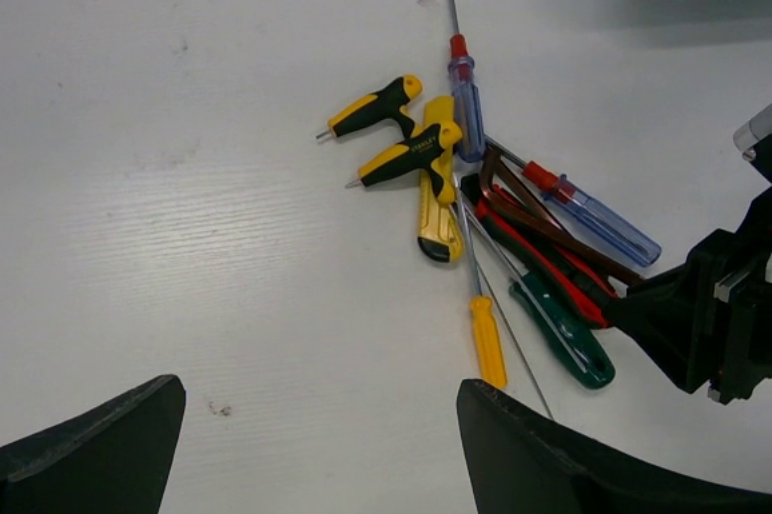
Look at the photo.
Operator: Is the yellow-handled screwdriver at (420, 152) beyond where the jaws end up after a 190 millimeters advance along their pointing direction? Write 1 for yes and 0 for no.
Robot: 1
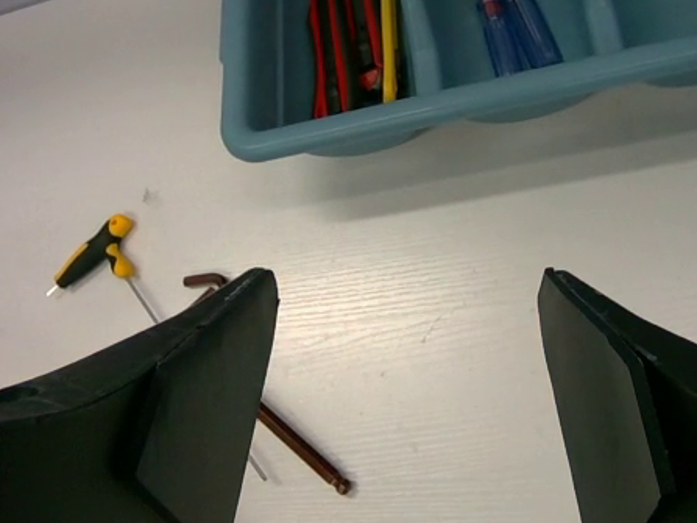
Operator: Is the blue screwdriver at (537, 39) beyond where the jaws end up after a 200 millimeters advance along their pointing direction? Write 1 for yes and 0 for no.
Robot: 1
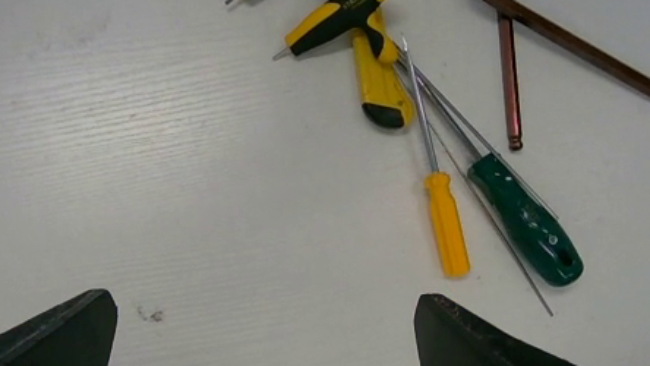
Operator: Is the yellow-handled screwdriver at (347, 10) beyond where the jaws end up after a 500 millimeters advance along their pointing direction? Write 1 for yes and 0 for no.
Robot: 0
